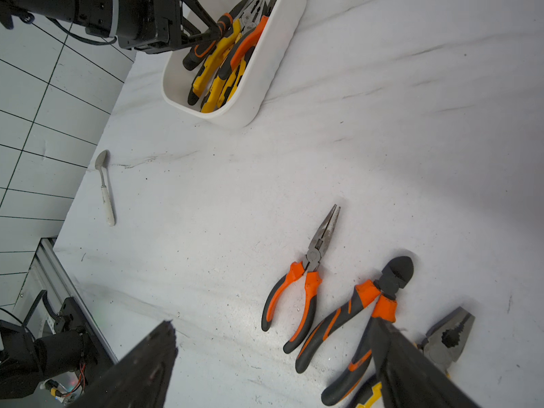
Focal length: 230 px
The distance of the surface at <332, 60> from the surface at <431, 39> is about 11 centimetres.
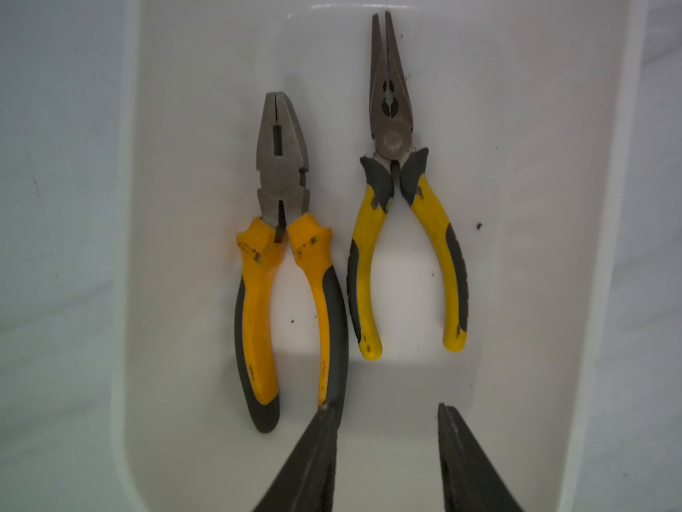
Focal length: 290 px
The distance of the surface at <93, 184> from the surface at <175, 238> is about 9 centimetres.
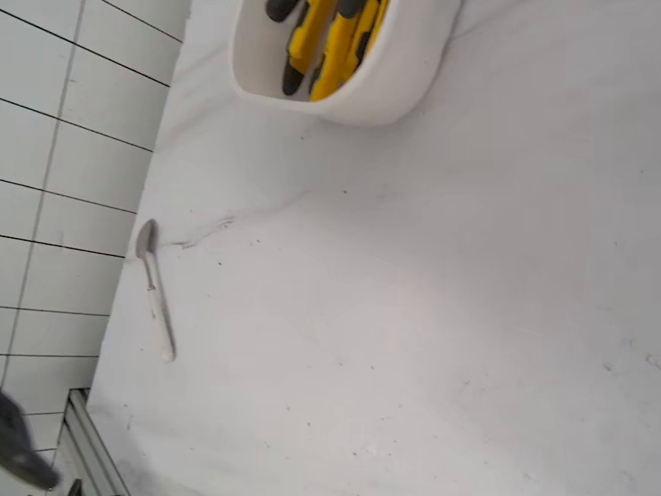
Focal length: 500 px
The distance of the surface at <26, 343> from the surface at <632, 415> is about 68 centimetres.
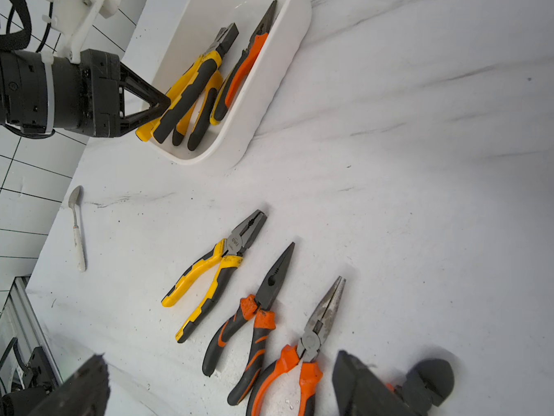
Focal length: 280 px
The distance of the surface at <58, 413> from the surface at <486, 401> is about 26 centimetres.
